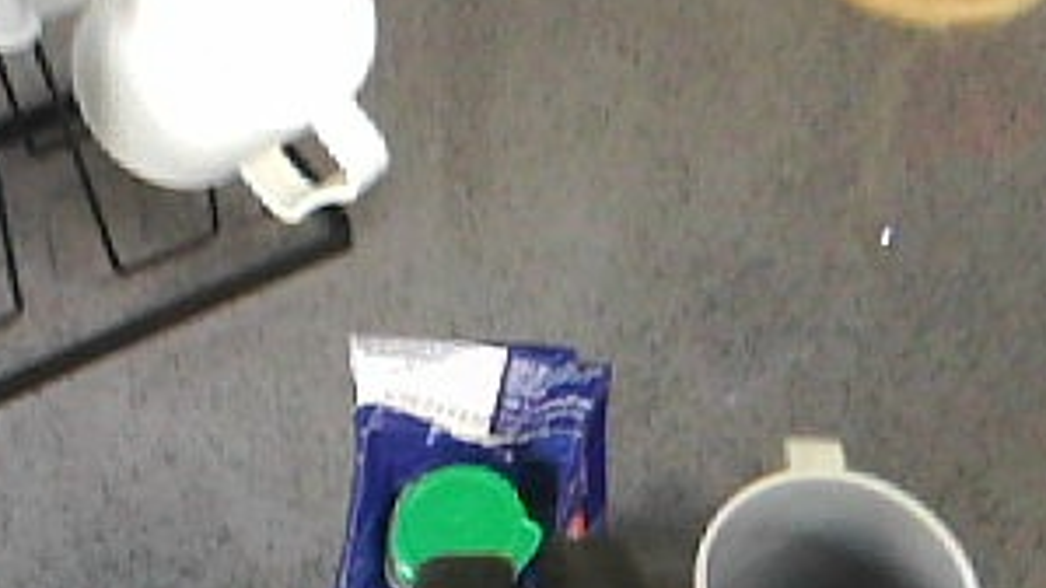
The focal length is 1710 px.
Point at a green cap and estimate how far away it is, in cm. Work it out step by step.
Location: (453, 509)
Edge pixels: (391, 538), (524, 508)
Size in the image = sqrt((524 - 391)^2 + (538 - 508)^2) = 136 px
Real size ≈ 3.1 cm
Distance = focal length * real size / size in the image = 1710 * 3.1 / 136 = 39.0 cm
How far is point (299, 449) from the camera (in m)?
0.639
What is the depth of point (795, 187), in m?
0.735
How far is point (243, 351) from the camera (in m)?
0.667
